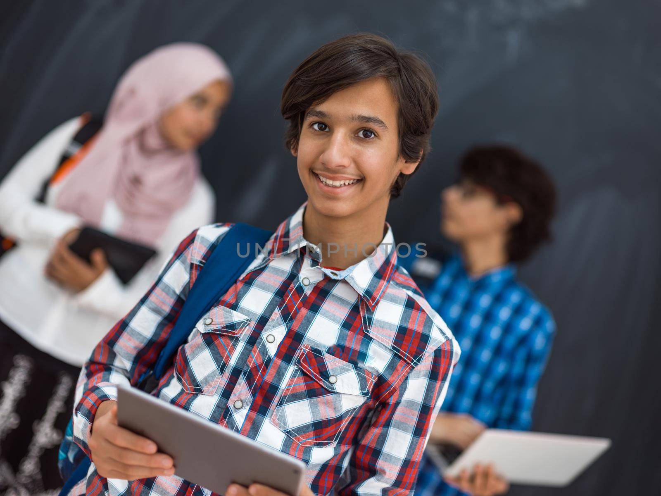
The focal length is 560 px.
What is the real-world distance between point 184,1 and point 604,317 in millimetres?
2367

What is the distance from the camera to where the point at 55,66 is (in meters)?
2.12

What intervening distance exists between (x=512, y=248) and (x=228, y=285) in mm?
1533

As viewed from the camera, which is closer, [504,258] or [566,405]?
[504,258]

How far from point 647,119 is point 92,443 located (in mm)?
2725

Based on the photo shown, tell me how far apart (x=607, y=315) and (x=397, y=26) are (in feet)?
5.57

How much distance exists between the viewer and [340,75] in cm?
101

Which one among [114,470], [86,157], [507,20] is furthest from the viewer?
[507,20]

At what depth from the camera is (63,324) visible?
6.89 ft

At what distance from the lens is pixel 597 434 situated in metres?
2.82

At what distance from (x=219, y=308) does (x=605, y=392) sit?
2410 mm

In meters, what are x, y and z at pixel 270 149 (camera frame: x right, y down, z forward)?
(-0.25, -0.41, 2.36)

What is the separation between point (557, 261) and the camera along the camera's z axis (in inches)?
106

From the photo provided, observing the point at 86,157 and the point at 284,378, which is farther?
the point at 86,157

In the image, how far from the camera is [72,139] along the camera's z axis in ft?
6.89

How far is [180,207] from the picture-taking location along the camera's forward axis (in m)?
2.21

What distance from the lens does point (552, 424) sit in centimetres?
278

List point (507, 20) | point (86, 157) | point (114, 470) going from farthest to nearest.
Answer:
point (507, 20), point (86, 157), point (114, 470)

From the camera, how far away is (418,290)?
3.80 ft

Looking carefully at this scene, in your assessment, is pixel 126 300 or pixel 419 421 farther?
pixel 126 300

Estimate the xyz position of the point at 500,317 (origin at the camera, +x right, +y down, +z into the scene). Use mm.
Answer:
(662, 272, 2201)

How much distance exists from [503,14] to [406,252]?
1.15 m

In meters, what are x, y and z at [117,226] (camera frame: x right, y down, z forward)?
(-0.80, -0.08, 2.12)
